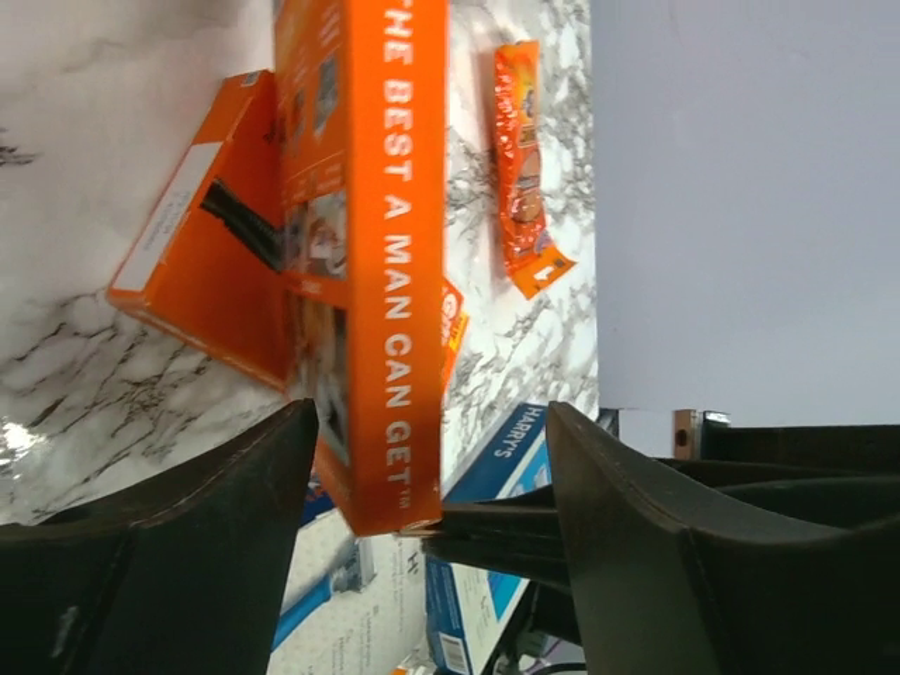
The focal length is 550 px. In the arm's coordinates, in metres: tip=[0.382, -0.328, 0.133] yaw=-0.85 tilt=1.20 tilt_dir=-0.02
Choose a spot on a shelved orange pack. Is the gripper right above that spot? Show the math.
Shelved orange pack: at (360, 63)
Going straight down, the gripper lands at: (173, 378)
Gap right in the image ≈ -0.024 m (measured parallel to the ground, though from here the point appears right of the landing spot)
Gap up in the image ≈ 0.083 m
Image right, in the arm's axes = (cos(yaw), sin(yaw)) = (cos(-0.85), sin(-0.85)) = (0.660, -0.751)
Image up, in the arm's axes = (-sin(yaw), cos(yaw)) = (0.751, 0.660)
Move = gap right · image right + gap up · image up = -0.024 · (0.660, -0.751) + 0.083 · (0.751, 0.660) = (0.046, 0.073) m
Target = tip + move = (0.382, -0.328) + (0.046, 0.073) = (0.428, -0.255) m
Length of the move = √(0.046² + 0.073²) = 0.086 m
Lined up (within 0.02 m)? 0.086 ≥ 0.02, so no
